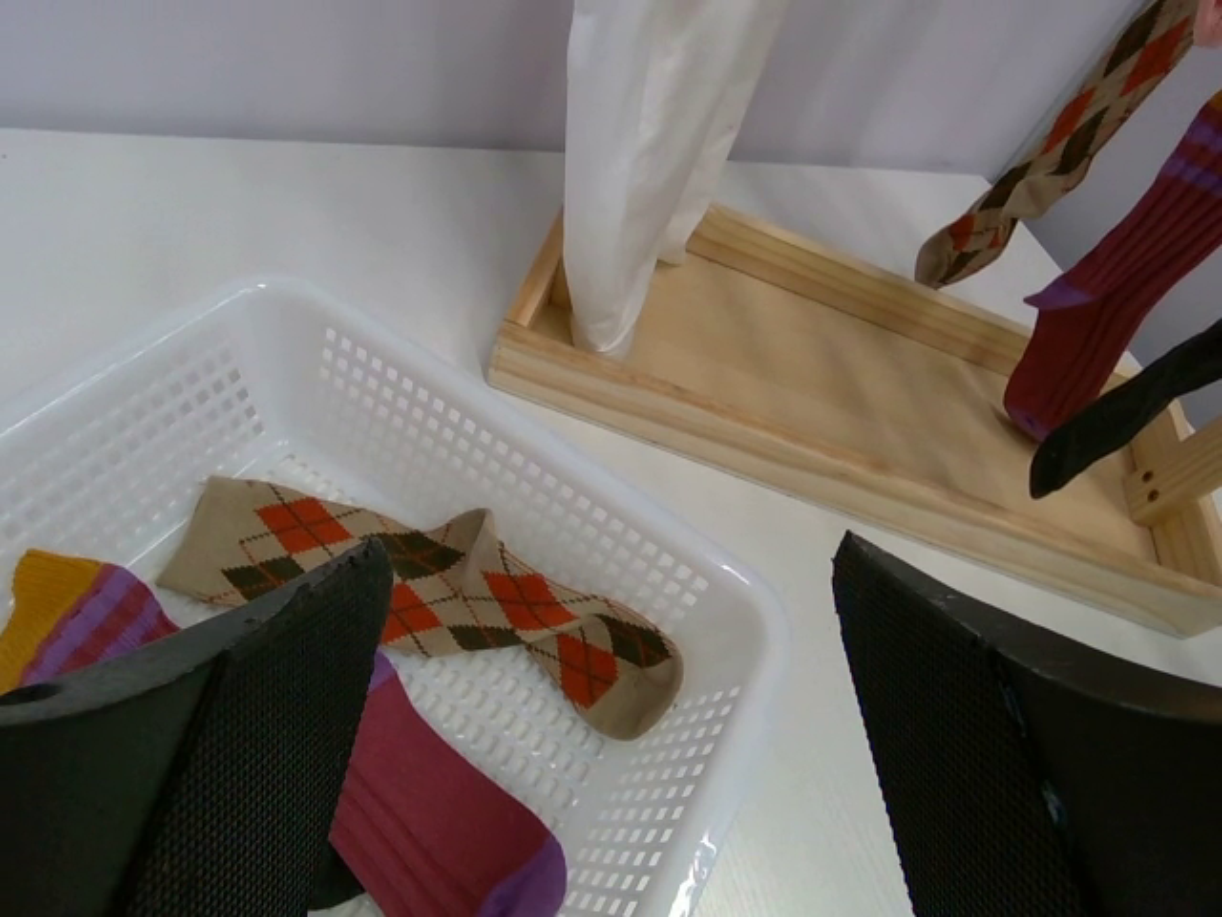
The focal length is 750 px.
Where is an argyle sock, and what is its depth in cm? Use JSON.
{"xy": [464, 597], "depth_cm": 40.5}
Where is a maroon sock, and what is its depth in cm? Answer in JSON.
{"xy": [430, 835], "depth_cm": 34.5}
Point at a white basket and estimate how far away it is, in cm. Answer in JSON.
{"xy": [273, 383], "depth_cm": 42.1}
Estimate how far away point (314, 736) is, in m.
0.111
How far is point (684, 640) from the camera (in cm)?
39.4
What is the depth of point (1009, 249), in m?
0.839
